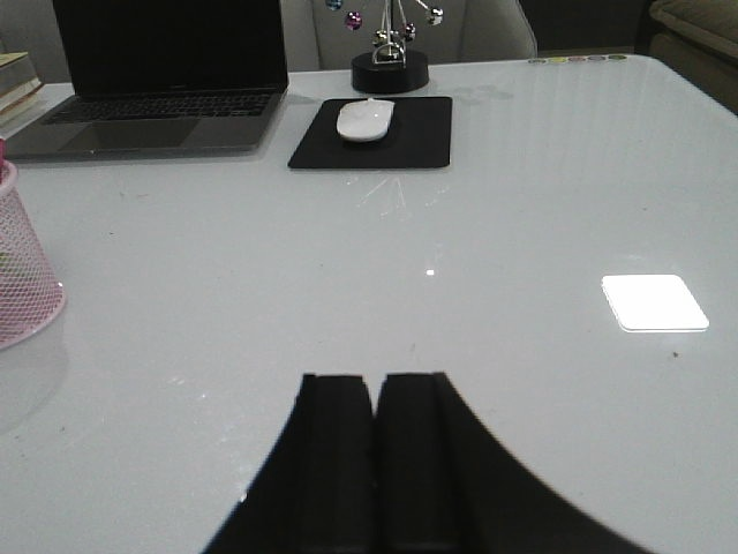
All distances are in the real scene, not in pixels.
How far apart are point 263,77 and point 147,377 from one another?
53.6 cm

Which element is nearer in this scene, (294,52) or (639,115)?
(639,115)

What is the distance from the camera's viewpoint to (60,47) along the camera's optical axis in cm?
112.6

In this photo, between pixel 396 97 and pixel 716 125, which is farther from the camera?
pixel 396 97

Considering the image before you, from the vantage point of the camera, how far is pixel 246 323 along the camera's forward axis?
1.241 ft

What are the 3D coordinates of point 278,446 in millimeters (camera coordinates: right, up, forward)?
(-14, -29, 89)

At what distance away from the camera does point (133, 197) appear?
54.2 cm

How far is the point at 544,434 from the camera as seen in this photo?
292mm

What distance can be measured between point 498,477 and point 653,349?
29.8cm

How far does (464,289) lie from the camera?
1.294 feet

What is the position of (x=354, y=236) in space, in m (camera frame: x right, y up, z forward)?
(-0.009, 0.023, 0.462)

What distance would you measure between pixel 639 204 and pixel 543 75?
361 millimetres

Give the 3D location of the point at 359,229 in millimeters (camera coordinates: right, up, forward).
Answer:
(-5, 29, 470)

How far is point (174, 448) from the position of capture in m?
0.299

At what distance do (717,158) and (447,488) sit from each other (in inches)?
22.29

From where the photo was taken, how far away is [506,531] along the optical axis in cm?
6.9

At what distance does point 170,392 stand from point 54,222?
26.8 centimetres

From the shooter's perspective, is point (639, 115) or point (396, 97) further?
point (396, 97)

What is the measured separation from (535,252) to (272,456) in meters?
0.370

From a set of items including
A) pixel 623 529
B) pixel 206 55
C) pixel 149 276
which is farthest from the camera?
pixel 206 55

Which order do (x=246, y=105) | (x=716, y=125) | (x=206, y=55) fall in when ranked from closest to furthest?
1. (x=716, y=125)
2. (x=246, y=105)
3. (x=206, y=55)

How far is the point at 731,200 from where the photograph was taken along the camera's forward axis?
1.545 ft

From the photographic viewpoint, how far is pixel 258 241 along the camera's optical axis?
0.463 metres
